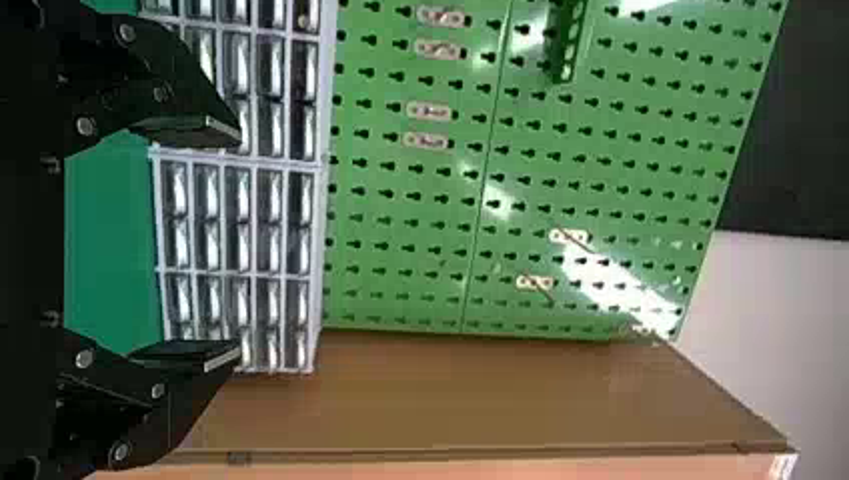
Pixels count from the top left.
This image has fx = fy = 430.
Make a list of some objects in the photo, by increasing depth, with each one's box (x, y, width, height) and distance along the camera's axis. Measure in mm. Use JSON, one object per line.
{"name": "green metal pegboard", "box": [324, 0, 461, 340], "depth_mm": 806}
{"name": "green pegboard holder", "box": [324, 0, 185, 332], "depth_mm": 823}

